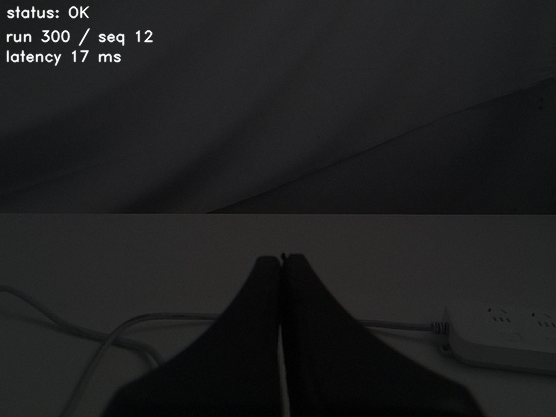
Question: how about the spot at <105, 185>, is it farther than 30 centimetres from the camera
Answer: Yes

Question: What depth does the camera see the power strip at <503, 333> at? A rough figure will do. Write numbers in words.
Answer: Forty centimetres

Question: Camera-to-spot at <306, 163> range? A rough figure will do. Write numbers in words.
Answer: Eighty-six centimetres

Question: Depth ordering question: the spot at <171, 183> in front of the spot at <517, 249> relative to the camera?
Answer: No

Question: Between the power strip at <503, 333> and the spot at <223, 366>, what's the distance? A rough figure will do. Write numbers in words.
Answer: Forty-two centimetres

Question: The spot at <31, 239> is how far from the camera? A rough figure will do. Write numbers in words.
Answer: Sixty-one centimetres

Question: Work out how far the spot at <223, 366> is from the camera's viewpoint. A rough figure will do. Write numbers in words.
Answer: Six centimetres

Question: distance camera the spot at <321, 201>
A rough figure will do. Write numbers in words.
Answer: Ninety centimetres

